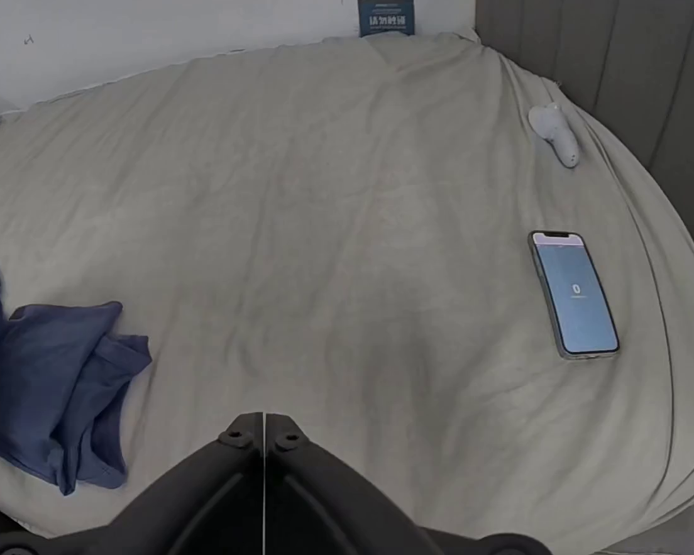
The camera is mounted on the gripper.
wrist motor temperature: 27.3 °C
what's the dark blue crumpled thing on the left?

A piece of blue fabric, maybe clothing

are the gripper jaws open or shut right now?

The gripper jaws are shut.

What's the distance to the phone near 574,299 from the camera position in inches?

12.3 inches.

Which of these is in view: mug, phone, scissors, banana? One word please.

Phone

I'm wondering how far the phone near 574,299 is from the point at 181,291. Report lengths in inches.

15.3 inches.

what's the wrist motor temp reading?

The wrist motor is at 27.3 °C.

